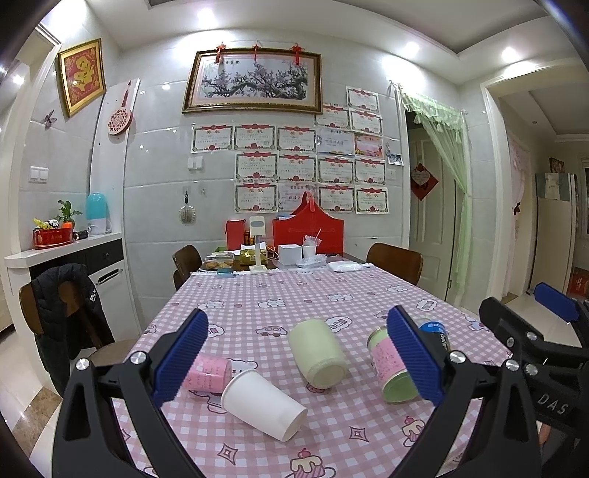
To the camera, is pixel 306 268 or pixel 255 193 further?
pixel 255 193

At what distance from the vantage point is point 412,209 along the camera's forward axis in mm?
2347

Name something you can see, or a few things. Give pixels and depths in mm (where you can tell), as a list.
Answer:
- white paper cup (263, 404): 209 mm
- pale cream cup (318, 352): 300 mm
- pink cup (208, 375): 261 mm
- pink checked tablecloth (294, 293): 711 mm
- red bag (309, 231)
- jacket-draped chair (62, 313)

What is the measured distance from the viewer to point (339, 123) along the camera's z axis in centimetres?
143.6

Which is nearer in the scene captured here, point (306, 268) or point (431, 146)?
point (306, 268)

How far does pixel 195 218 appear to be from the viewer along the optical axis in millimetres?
1355

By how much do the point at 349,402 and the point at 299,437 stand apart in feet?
0.308

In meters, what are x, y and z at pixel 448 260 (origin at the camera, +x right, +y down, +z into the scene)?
(1.635, 0.154, 2.037)

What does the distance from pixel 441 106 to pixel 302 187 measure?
5.458 ft

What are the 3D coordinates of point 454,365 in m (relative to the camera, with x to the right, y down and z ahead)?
(0.059, 0.045, 0.060)

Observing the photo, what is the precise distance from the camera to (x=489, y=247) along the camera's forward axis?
163.0 centimetres

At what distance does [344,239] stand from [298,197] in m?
0.441

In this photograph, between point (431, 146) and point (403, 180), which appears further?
point (431, 146)

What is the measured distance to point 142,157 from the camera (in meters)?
1.209

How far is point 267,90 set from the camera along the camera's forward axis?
50.85 inches

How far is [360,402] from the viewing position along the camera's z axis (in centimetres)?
26.1

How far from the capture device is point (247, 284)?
79.8cm

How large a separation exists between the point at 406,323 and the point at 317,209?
1220mm
